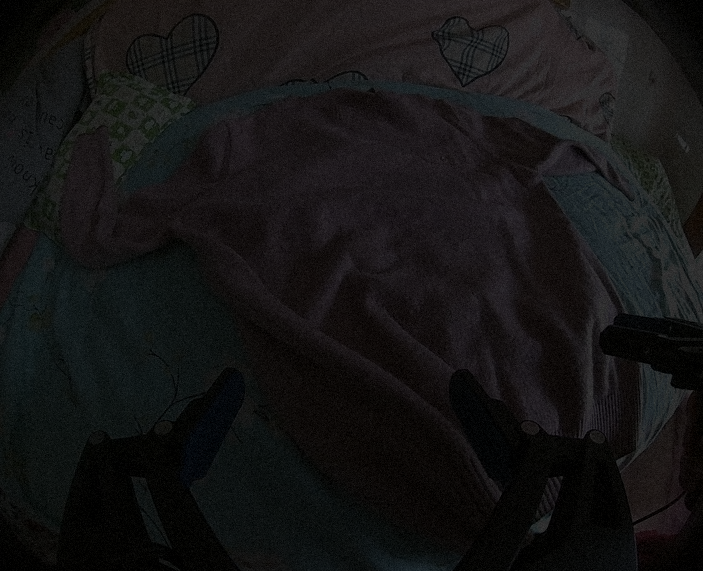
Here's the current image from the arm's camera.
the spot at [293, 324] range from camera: 17 centimeters
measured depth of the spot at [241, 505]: 13 centimeters
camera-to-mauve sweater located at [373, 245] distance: 23 centimeters
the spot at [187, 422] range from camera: 7 centimeters
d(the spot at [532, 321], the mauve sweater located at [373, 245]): 16 centimeters
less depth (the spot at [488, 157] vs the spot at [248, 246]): the spot at [248, 246]
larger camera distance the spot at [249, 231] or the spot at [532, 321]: the spot at [249, 231]
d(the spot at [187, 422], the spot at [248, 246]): 20 centimeters
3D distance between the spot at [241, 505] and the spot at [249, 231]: 23 centimeters
